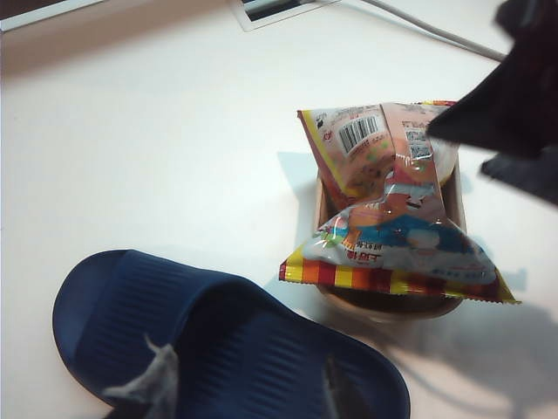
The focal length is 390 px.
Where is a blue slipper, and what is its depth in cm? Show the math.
Location: (253, 358)
Edge pixels: (54, 310), (408, 397)
Size in pixels = sqrt((408 - 54)^2 + (397 - 310)^2) = 365 px
True size ≈ 27.2 cm
Distance from the camera = focal length * true size / size in pixels = 390 * 27.2 / 365 = 29.1 cm
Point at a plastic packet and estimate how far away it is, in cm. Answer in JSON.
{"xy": [392, 242], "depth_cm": 23.9}
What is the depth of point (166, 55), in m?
0.492
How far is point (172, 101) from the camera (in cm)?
45.2
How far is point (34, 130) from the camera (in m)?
0.447
